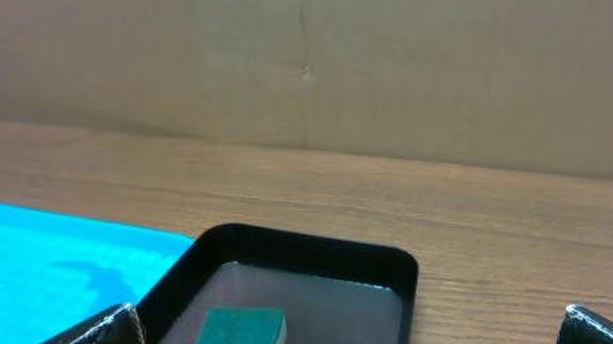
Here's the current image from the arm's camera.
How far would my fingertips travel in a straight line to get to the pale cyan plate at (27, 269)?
16.2 inches.

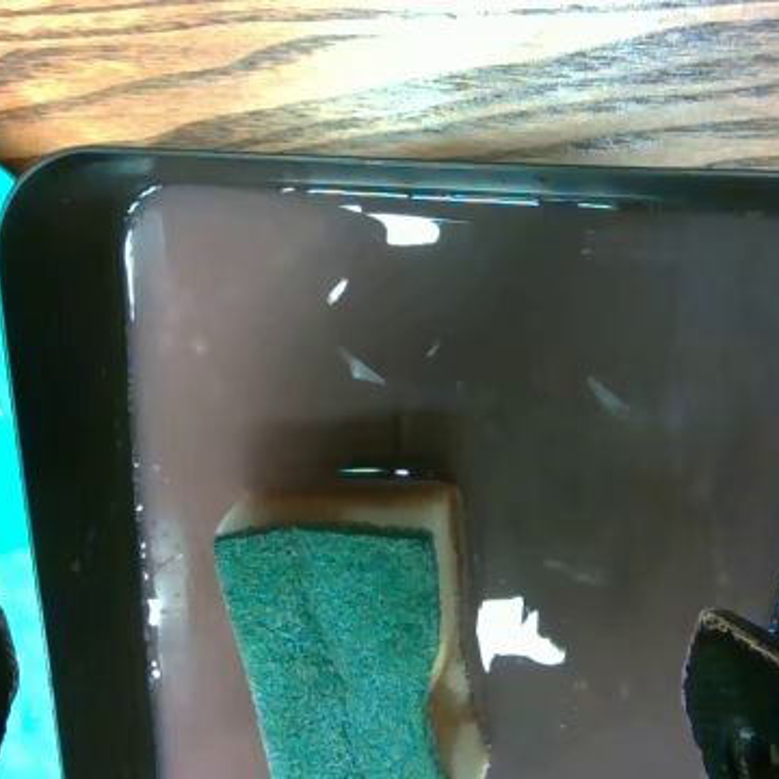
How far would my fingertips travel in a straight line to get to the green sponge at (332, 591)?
2.7 inches.

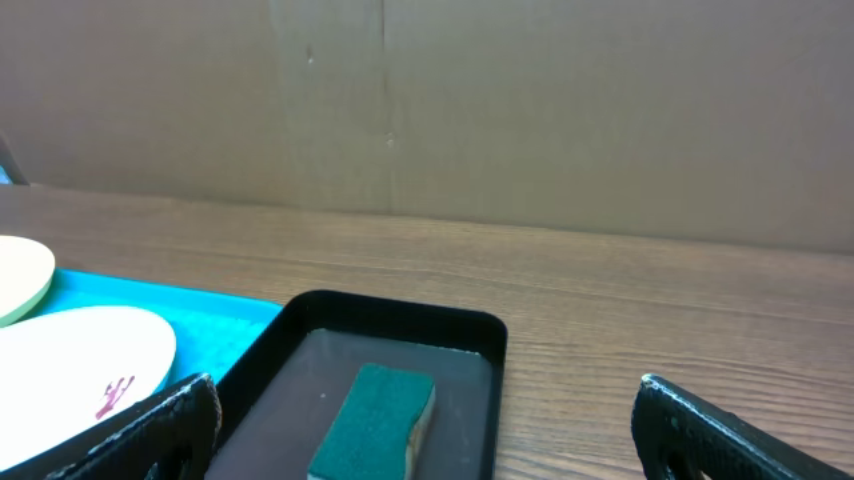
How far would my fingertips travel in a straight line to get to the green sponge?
7.3 inches.

